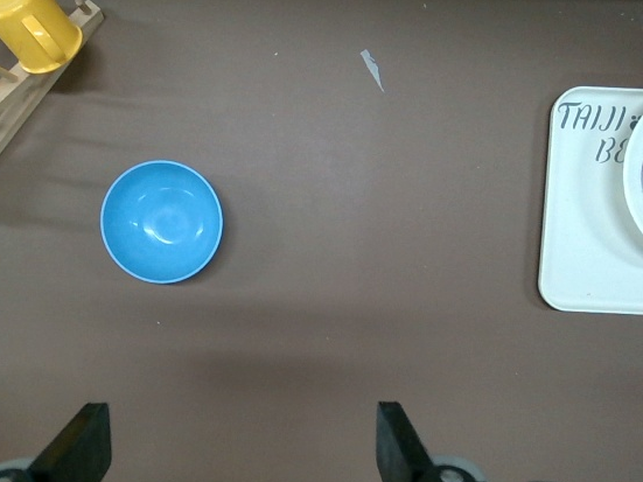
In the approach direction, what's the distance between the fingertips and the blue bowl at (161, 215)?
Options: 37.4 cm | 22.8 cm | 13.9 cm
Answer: 37.4 cm
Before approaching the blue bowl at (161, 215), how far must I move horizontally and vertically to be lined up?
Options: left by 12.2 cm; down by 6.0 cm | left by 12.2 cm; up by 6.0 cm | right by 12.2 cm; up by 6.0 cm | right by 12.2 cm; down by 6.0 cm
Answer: left by 12.2 cm; up by 6.0 cm
